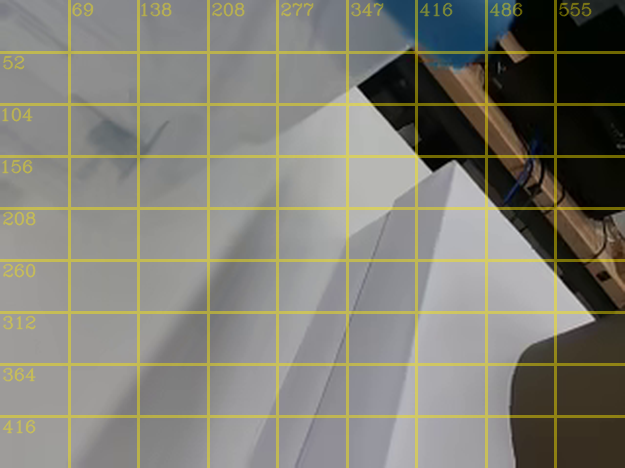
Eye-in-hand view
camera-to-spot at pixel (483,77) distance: 108.8cm
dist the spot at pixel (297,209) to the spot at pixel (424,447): 21.3cm
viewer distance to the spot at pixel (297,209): 40.5cm
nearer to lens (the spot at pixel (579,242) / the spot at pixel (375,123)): the spot at pixel (375,123)
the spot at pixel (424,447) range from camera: 22.2cm
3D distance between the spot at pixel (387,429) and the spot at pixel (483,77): 98.3cm
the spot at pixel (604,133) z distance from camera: 102.9cm
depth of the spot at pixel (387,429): 21.7cm
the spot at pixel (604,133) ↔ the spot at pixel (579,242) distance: 20.0cm
